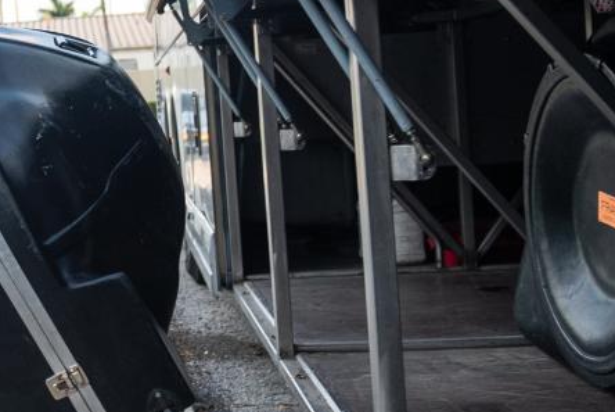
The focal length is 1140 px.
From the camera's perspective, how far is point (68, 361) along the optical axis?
8.34ft

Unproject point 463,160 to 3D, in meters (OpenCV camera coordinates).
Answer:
(0.56, -0.17, 4.24)

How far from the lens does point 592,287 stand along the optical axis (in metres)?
3.90

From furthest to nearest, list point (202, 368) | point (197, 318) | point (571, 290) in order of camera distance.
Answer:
point (197, 318) > point (202, 368) > point (571, 290)

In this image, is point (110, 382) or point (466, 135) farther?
point (466, 135)

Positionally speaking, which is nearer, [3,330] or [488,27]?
[3,330]

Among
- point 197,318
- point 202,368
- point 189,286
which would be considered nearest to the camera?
point 202,368

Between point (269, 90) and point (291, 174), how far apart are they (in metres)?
2.72

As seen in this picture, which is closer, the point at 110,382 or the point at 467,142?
the point at 110,382

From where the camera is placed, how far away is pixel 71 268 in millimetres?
2539

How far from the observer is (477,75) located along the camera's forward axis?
653cm

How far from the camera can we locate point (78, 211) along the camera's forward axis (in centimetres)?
256

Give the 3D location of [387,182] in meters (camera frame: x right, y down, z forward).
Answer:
(0.18, -0.06, 2.68)

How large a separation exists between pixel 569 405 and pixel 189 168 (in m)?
4.10

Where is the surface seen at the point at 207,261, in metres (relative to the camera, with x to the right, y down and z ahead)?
(-0.61, 0.34, 6.92)

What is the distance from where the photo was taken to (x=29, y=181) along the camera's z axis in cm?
250

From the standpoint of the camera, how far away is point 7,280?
2469 millimetres

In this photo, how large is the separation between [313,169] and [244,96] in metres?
0.76

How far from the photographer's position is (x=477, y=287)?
19.7ft

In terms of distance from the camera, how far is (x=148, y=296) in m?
2.70

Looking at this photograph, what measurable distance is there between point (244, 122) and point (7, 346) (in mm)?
3204

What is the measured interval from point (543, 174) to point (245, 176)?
2.89 meters

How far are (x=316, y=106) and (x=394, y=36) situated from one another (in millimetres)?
823
